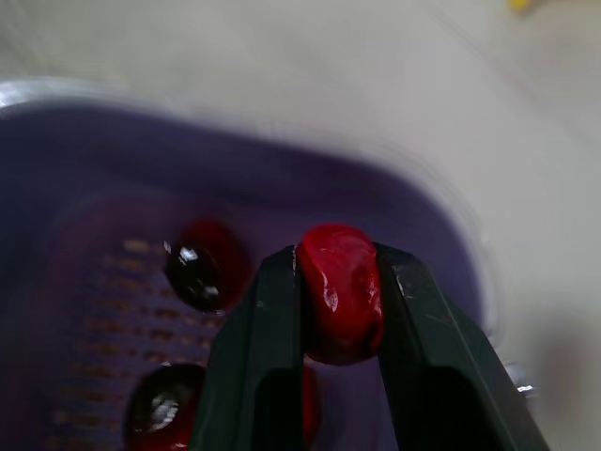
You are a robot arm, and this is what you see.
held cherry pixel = 340,292
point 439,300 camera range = 66 mm
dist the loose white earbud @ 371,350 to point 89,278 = not visible
